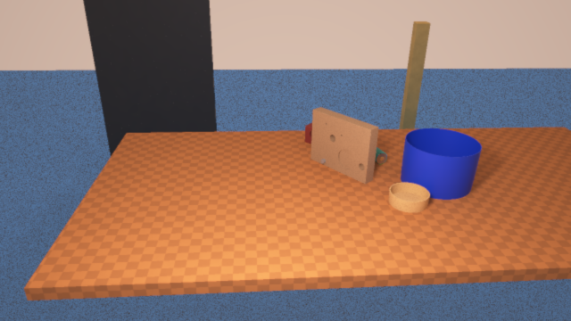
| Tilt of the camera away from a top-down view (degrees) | 64 |
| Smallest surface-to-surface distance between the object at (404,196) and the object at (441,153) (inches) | 0.3 |
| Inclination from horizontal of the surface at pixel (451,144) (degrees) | 89 |
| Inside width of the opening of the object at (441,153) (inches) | 6.4 |
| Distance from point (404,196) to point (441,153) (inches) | 7.8 |
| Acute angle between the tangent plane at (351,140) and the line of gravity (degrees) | 0 |
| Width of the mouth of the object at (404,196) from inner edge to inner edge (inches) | 3.2 |
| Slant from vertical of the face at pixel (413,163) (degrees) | 1 |
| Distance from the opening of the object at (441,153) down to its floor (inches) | 3.9 |
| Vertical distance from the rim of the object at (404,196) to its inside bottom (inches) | 0.9 |
